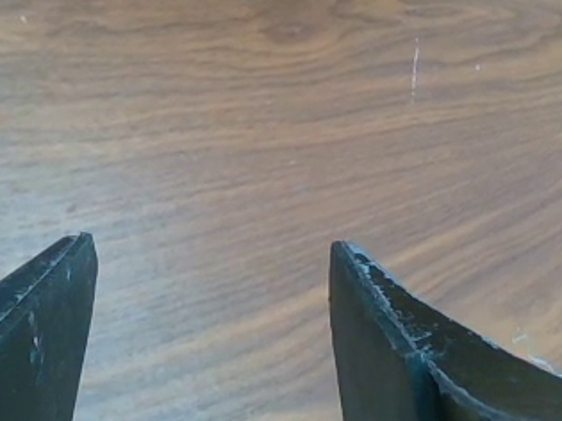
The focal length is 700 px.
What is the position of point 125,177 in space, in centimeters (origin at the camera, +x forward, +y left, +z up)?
(28.0, 6.3, 1.4)

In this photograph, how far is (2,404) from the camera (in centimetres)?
9.3

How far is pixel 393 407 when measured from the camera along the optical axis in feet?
0.298

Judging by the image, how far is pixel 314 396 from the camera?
0.309m

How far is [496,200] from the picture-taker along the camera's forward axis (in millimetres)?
414

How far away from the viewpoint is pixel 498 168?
42.4cm

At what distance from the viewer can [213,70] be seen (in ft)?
1.045

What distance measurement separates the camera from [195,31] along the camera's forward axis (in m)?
0.318

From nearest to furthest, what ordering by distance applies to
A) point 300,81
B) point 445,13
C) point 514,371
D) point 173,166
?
point 514,371 → point 173,166 → point 300,81 → point 445,13

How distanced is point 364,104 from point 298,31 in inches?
2.08

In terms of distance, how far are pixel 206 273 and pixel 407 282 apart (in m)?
0.115

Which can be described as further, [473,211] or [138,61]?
[473,211]

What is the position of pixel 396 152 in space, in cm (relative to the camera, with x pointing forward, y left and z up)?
(37.6, -6.2, 3.2)

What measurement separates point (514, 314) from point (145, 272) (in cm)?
22.3

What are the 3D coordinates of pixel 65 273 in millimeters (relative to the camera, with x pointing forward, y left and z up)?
(122, 38, -11)

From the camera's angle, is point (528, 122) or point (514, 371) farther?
point (528, 122)

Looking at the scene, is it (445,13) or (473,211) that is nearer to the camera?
(473,211)

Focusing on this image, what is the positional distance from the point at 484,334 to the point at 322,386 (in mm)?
113

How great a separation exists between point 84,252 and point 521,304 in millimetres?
321

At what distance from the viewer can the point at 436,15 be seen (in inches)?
16.80

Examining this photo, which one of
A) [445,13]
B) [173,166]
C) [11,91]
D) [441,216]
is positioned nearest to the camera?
[11,91]

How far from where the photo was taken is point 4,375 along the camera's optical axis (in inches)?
3.65

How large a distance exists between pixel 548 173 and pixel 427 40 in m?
0.120
